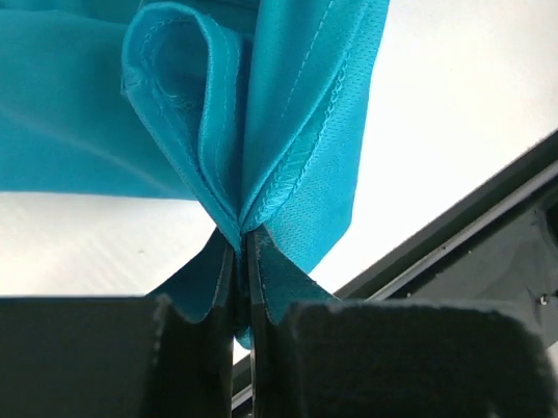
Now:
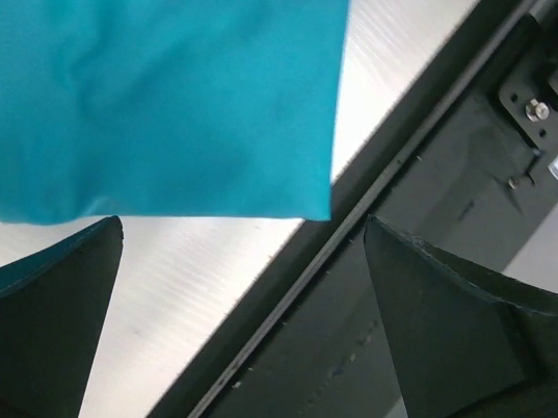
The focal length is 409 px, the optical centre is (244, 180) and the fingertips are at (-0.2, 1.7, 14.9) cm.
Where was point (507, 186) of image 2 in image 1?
[537, 302]
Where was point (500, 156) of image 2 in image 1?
[539, 271]
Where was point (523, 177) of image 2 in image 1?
[553, 296]
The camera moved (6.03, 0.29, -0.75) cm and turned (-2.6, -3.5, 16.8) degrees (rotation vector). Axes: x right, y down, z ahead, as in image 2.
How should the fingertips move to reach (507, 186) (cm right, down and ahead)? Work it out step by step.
Same point in image 1: (537, 302)
Lens distortion: small
Without the rotation = (537, 302) rotated by (2.6, 3.5, -16.8) degrees = (595, 191)
Shift in x = 595 - 507 = 88 px
Pixels from centre = 595 - 244 = 351 px
Depth = (focal length * move right - pixels from centre * move ahead) / shift = (409 * 6.03 - 351 * (-0.75)) / 88 = (2466.27 - (-263.25)) / 88 = 2729.52 / 88 = 31.0 cm
Right of the camera ≈ 20.2 cm
Down from the camera ≈ 0.5 cm
From the fingertips = (right, down, depth) - fingertips = (20.2, 0.5, 31.0) - (-0.2, 1.7, 14.9) = (20.4, -1.2, 16.1) cm
Is that point where the fingertips would close? no
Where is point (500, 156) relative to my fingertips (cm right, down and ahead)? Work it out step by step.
Same point in image 1: (539, 271)
Lens distortion: small
Without the rotation = (539, 271) rotated by (2.6, 3.5, -16.8) degrees = (589, 159)
Shift in x = 589 - 500 = 89 px
Pixels from centre = 589 - 244 = 345 px
Depth = (focal length * move right - pixels from centre * move ahead) / shift = (409 * 6.03 - 345 * (-0.75)) / 89 = (2466.27 - (-258.75)) / 89 = 2725.02 / 89 = 30.6 cm
Right of the camera ≈ 19.4 cm
Down from the camera ≈ -1.8 cm
From the fingertips = (right, down, depth) - fingertips = (19.4, -1.8, 30.6) - (-0.2, 1.7, 14.9) = (19.6, -3.5, 15.7) cm
Is that point where the fingertips would close? no
